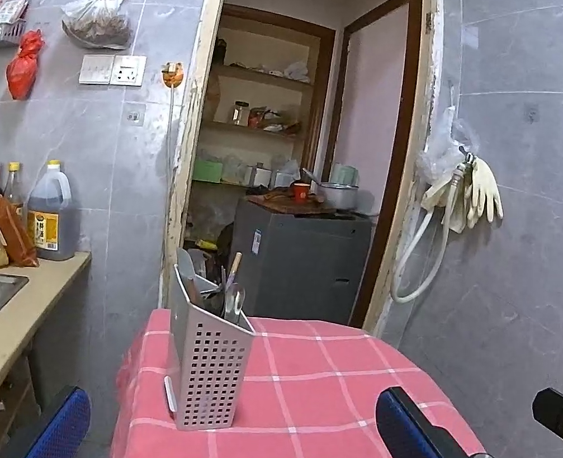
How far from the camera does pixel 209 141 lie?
7.093 ft

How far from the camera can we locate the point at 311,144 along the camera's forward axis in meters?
2.181

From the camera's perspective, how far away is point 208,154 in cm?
217.1

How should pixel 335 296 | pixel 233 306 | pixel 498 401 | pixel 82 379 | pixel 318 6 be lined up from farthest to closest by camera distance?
pixel 318 6, pixel 335 296, pixel 82 379, pixel 498 401, pixel 233 306

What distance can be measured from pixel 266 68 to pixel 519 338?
2.071 m

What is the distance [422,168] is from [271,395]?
84.2 cm

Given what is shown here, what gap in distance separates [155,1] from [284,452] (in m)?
1.024

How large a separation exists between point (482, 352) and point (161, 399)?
0.852 m

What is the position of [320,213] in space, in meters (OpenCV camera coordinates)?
(0.164, -0.065, 1.442)

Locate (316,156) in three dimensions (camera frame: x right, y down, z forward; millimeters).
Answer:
(232, -471, 2194)

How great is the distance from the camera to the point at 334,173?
1790 mm

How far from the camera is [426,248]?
3.596 ft

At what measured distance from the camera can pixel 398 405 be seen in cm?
9.4

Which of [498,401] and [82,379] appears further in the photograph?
[82,379]

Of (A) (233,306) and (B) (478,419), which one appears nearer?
(A) (233,306)

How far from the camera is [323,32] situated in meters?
2.055

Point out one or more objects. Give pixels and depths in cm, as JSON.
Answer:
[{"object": "perforated utensil holder", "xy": [208, 371], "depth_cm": 32.8}]

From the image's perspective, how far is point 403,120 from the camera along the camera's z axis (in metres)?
1.114
